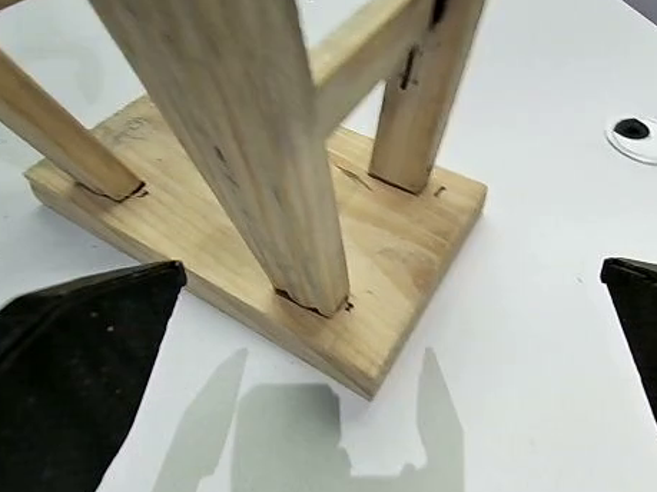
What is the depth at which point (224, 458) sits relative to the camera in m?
0.203

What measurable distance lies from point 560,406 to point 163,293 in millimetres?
194

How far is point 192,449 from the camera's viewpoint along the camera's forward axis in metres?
0.206

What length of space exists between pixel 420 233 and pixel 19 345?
0.662 feet

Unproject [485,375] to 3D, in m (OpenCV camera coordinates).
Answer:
(0.081, 0.067, 0.215)

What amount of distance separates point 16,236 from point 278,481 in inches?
8.73

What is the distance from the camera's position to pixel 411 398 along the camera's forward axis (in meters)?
0.211

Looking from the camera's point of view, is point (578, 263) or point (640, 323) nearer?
point (640, 323)

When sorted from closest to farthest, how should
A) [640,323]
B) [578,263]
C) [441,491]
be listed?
[640,323]
[441,491]
[578,263]

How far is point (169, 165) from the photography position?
278 millimetres

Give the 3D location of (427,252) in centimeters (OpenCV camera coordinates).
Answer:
(5.5, 0.4, 23.4)

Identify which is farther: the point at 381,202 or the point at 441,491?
the point at 381,202

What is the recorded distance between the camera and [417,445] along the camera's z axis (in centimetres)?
19.8

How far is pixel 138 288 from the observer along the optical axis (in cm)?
9.1

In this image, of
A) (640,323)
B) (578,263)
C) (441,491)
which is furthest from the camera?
(578,263)

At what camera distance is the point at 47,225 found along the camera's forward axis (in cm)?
29.4

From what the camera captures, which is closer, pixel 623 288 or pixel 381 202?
pixel 623 288

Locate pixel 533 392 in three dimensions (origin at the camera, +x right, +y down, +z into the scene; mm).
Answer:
(103, 74, 208)

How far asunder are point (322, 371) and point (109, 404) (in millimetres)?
150

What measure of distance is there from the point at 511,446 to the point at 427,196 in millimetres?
142

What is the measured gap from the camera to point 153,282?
0.317 ft

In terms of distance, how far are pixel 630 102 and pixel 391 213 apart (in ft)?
0.865

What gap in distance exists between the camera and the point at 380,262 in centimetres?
23.1
